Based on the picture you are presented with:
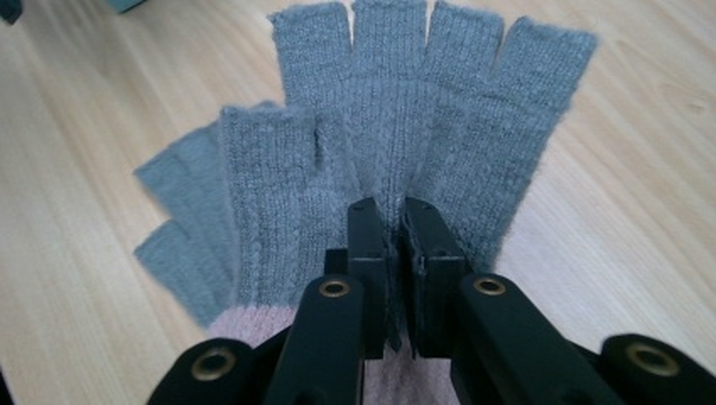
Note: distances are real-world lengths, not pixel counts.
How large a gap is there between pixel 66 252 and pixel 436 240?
0.231m

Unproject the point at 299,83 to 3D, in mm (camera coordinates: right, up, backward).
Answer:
(-22, 45, -139)

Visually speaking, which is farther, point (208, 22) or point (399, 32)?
point (208, 22)

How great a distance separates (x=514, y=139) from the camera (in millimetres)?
134

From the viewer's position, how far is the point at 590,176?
218 millimetres

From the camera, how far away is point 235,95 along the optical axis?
9.38 inches

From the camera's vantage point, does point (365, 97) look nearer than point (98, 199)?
Yes

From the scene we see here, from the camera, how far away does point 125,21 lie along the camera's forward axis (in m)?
0.257

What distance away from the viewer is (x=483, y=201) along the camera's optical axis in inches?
5.54

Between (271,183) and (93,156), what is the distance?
0.165 metres

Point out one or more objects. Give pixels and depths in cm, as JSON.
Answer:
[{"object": "grey fingerless glove", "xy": [397, 127], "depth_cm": 14.0}]

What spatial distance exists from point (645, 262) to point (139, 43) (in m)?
0.347

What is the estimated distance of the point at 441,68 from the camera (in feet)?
0.459

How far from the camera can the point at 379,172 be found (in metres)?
0.139

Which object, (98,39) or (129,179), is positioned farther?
(98,39)

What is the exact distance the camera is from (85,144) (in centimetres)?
23.2

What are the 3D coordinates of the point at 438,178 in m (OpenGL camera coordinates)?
(0.032, 0.010, -0.145)

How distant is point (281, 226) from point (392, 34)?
84 millimetres
